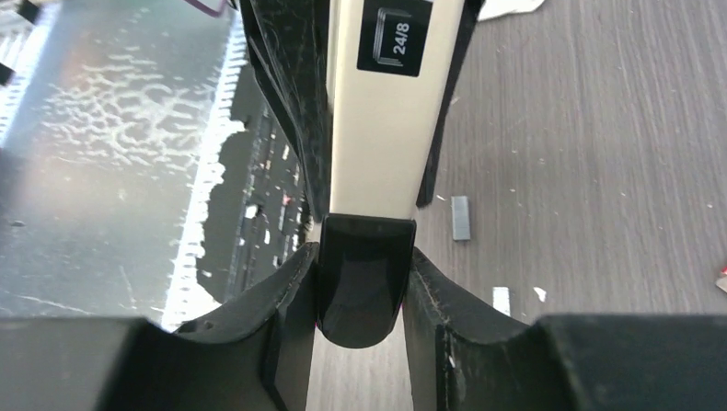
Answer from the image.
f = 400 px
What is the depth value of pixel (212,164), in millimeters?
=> 418 millimeters
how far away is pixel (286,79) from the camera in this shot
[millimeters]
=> 131 millimeters
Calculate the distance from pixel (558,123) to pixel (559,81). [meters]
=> 0.041 meters
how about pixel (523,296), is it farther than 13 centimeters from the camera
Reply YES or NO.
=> YES
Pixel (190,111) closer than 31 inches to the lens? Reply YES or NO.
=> YES
